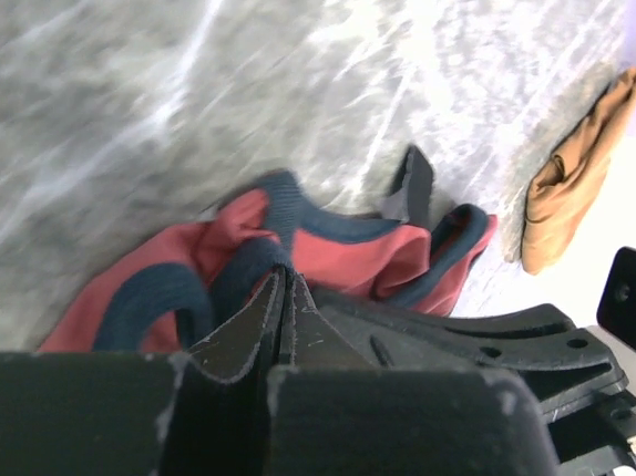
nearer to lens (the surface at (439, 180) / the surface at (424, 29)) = the surface at (424, 29)
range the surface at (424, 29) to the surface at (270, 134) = 0.092 meters
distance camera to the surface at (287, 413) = 0.031 meters
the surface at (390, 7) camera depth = 0.170 meters
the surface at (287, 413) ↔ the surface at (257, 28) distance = 0.128 meters
